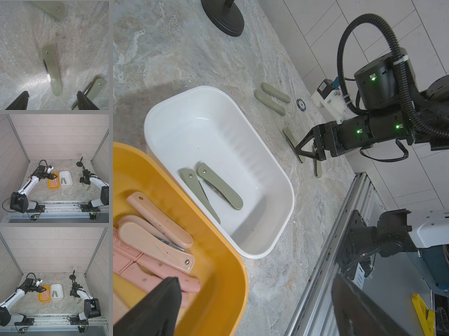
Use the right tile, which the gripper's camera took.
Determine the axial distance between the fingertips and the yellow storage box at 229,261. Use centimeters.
The yellow storage box at 229,261 is 10.9 cm ahead.
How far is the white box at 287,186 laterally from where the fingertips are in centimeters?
Roughly 5.0 cm right.
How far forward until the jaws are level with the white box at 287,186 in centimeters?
23.1 cm along the approach axis.
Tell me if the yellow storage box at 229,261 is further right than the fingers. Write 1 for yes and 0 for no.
0
